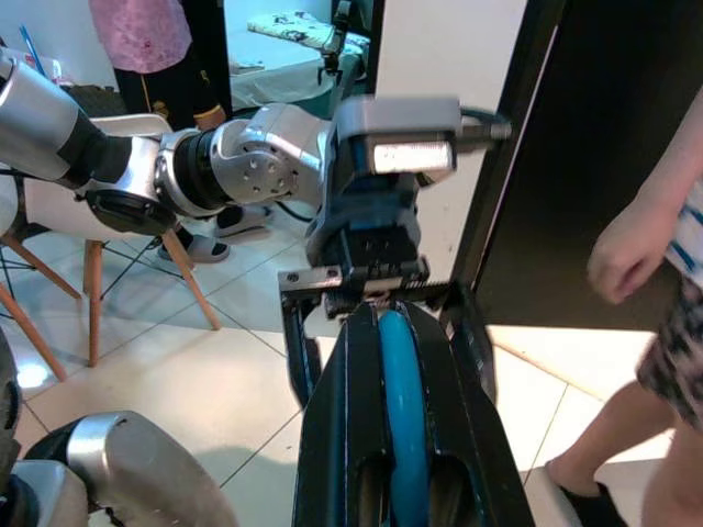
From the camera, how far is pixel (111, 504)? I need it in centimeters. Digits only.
40.3

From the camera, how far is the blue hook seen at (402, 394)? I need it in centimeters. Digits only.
7.2

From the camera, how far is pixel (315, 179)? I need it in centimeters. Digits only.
29.0

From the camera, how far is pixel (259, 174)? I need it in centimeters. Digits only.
30.3

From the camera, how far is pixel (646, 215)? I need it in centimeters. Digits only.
59.7

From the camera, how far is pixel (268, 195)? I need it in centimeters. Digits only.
31.9

